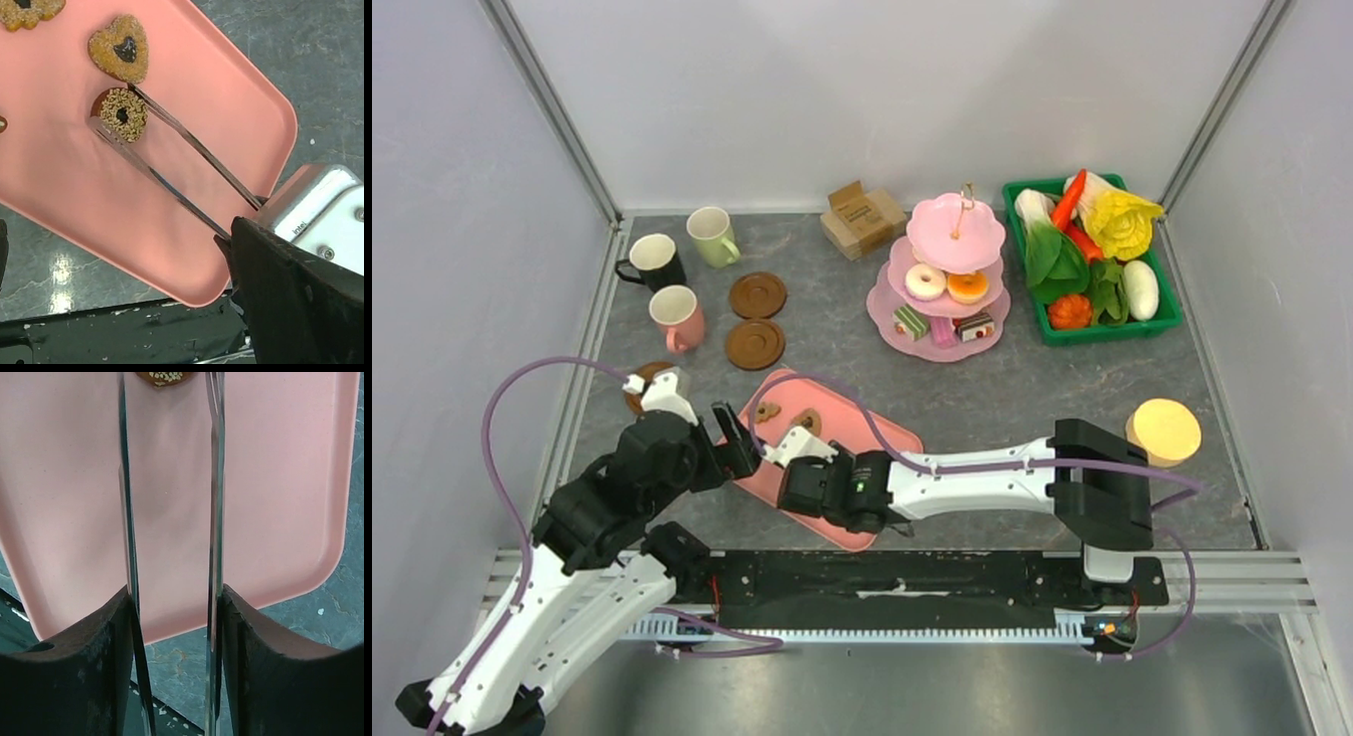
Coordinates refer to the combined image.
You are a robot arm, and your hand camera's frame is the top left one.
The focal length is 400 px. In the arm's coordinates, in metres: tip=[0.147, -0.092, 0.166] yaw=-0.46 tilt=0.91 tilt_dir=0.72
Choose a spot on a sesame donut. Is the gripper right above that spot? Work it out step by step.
Sesame donut: at (122, 115)
Where the gripper would land: (26, 197)
Offset right in the image ≈ 0.070 m
Offset up in the image ≈ 0.062 m
Image right, in the arm's axes = (cos(yaw), sin(yaw)) = (cos(-0.46), sin(-0.46)) = (0.896, -0.444)
Image up, in the arm's axes = (-sin(yaw), cos(yaw)) = (0.444, 0.896)
Move = offset right × image right + offset up × image up = 0.070 × (0.896, -0.444) + 0.062 × (0.444, 0.896) = (0.090, 0.024) m
New position = tip + move = (0.147, -0.092) + (0.090, 0.024) = (0.237, -0.068) m
Distance to move = √(0.090² + 0.024²) = 0.093 m
Lined up (within 0.02 m)? 0.093 ≥ 0.02, so no
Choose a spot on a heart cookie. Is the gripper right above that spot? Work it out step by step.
Heart cookie: at (120, 46)
Where the gripper would land: (26, 197)
Offset right in the image ≈ 0.070 m
Offset up in the image ≈ 0.115 m
Image right, in the arm's axes = (cos(yaw), sin(yaw)) = (cos(-0.46), sin(-0.46)) = (0.896, -0.444)
Image up, in the arm's axes = (-sin(yaw), cos(yaw)) = (0.444, 0.896)
Move = offset right × image right + offset up × image up = 0.070 × (0.896, -0.444) + 0.115 × (0.444, 0.896) = (0.114, 0.072) m
New position = tip + move = (0.147, -0.092) + (0.114, 0.072) = (0.261, -0.020) m
Distance to move = √(0.114² + 0.072²) = 0.135 m
Lined up (within 0.02 m)? 0.135 ≥ 0.02, so no
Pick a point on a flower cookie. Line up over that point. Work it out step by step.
Flower cookie: at (23, 1)
Where the gripper would land: (26, 197)
Offset right in the image ≈ -0.004 m
Offset up in the image ≈ 0.138 m
Image right, in the arm's axes = (cos(yaw), sin(yaw)) = (cos(-0.46), sin(-0.46)) = (0.896, -0.444)
Image up, in the arm's axes = (-sin(yaw), cos(yaw)) = (0.444, 0.896)
Move = offset right × image right + offset up × image up = -0.004 × (0.896, -0.444) + 0.138 × (0.444, 0.896) = (0.058, 0.125) m
New position = tip + move = (0.147, -0.092) + (0.058, 0.125) = (0.205, 0.033) m
Distance to move = √(0.058² + 0.125²) = 0.138 m
Lined up before the move (within 0.02 m)? 0.138 ≥ 0.02, so no
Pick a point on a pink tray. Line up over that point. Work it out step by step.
Pink tray: at (198, 189)
Where the gripper would land: (26, 197)
Offset right in the image ≈ 0.156 m
Offset up in the image ≈ 0.001 m
Image right, in the arm's axes = (cos(yaw), sin(yaw)) = (cos(-0.46), sin(-0.46)) = (0.896, -0.444)
Image up, in the arm's axes = (-sin(yaw), cos(yaw)) = (0.444, 0.896)
Move = offset right × image right + offset up × image up = 0.156 × (0.896, -0.444) + 0.001 × (0.444, 0.896) = (0.140, -0.068) m
New position = tip + move = (0.147, -0.092) + (0.140, -0.068) = (0.287, -0.160) m
Distance to move = √(0.140² + (-0.068)²) = 0.156 m
Lined up before the move (within 0.02 m)? 0.156 ≥ 0.02, so no
